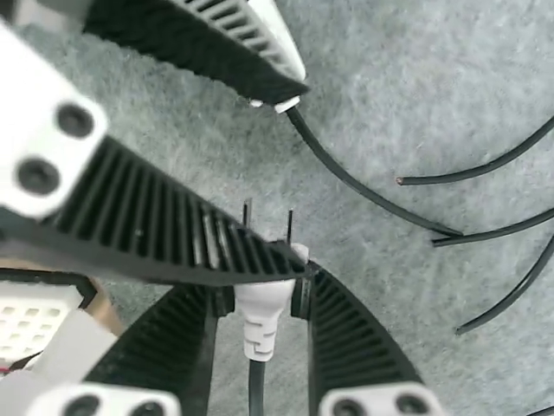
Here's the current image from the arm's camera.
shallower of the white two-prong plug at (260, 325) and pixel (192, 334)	Pixel (192, 334)
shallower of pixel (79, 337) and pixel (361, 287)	Pixel (79, 337)
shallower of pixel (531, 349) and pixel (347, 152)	Pixel (347, 152)
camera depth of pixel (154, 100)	19 cm
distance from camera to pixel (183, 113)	19 cm
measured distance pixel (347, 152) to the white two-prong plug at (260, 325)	11 cm
